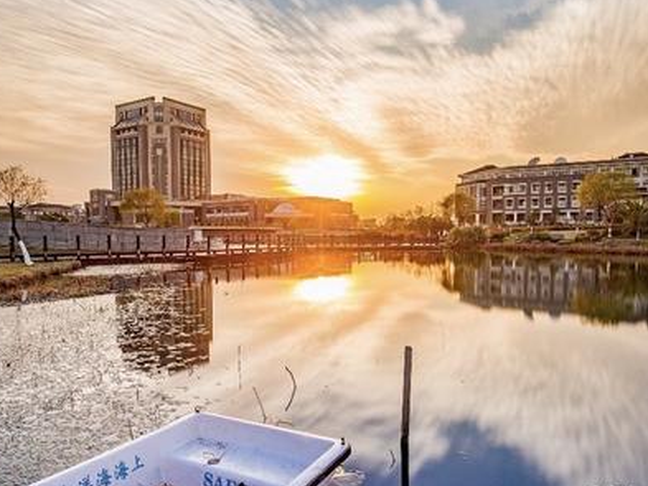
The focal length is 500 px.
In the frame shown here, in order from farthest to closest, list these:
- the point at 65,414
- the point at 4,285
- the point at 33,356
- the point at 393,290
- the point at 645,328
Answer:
the point at 393,290
the point at 4,285
the point at 645,328
the point at 33,356
the point at 65,414

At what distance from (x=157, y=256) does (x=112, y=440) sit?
46285 mm

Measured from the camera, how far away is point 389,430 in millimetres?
10813

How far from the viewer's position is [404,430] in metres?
10.2

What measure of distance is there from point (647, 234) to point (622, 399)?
7267cm

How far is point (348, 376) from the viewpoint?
14.6m

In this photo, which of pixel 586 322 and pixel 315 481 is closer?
pixel 315 481

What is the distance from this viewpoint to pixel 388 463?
930 cm

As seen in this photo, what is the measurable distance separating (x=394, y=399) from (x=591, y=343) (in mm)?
11339

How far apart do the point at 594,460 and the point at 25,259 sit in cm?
4113

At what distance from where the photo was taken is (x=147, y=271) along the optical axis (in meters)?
41.3

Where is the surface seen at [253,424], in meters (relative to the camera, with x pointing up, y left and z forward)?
(-2.68, 1.06, 7.42)

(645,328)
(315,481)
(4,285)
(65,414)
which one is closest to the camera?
(315,481)

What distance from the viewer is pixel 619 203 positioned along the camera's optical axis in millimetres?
82264

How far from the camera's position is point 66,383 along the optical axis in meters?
12.4

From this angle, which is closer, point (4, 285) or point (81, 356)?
point (81, 356)

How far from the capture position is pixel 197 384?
42.3 ft

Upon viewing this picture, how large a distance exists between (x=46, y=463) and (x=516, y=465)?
27.3 ft

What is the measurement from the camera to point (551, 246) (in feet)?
237

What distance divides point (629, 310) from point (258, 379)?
2229 cm

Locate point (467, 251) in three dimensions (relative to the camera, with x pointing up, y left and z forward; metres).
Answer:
(-1.22, -21.30, 76.98)

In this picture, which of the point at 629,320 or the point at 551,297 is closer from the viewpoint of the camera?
the point at 629,320

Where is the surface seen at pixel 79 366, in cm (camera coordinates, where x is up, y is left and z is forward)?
(-350, 693, 1386)
